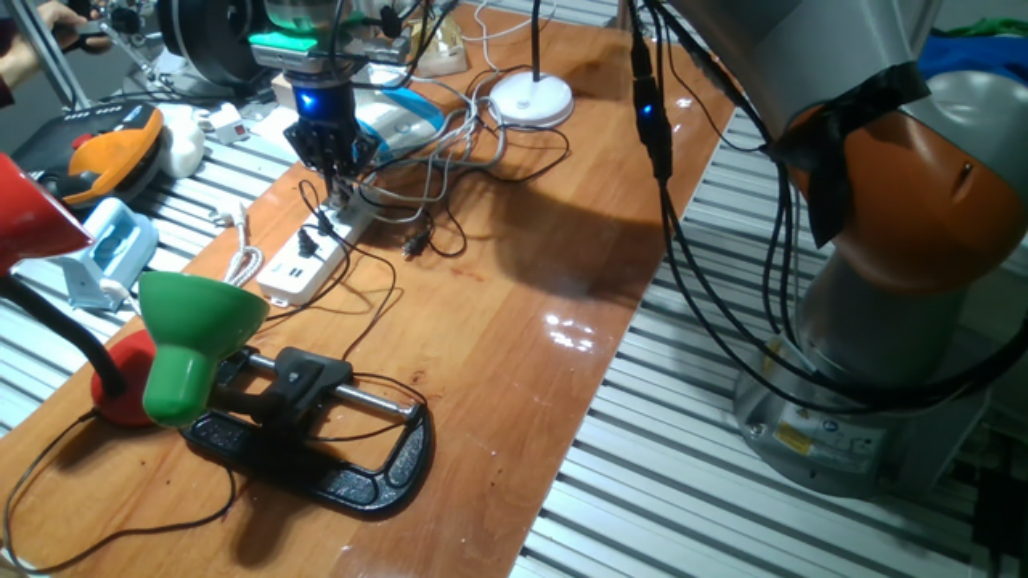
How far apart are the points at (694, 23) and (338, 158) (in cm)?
54.8
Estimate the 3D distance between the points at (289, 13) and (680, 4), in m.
0.472
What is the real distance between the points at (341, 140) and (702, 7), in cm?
55.0
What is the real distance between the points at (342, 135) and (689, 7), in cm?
53.1
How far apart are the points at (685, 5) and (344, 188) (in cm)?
58.0
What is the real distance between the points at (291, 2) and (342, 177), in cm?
24.6
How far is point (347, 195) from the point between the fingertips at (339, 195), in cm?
2.1
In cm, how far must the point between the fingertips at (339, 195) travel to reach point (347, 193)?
2.2
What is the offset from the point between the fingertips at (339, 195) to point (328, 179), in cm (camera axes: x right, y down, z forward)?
-1.2, -2.0, -1.4
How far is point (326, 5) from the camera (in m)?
0.837
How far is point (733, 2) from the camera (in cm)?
53.6
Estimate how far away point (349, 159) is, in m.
1.003
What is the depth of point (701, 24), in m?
0.571
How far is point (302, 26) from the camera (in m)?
0.847
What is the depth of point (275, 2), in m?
0.829
